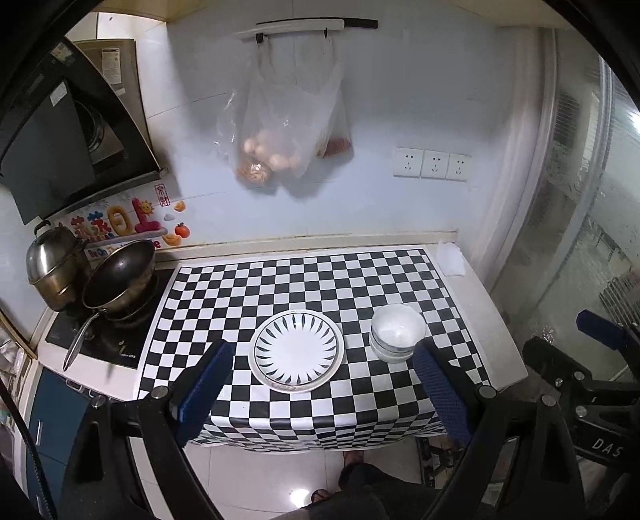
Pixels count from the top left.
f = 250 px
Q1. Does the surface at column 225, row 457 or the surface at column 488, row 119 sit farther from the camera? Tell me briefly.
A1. The surface at column 225, row 457 is the farther one.

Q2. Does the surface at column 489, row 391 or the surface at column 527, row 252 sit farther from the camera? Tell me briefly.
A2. The surface at column 527, row 252 is the farther one.

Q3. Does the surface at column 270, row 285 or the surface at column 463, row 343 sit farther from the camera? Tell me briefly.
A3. The surface at column 270, row 285 is the farther one.

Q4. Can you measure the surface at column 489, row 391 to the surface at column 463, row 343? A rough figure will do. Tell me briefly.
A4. My estimate is 55 cm.

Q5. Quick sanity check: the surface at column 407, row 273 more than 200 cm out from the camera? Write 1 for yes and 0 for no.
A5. 0

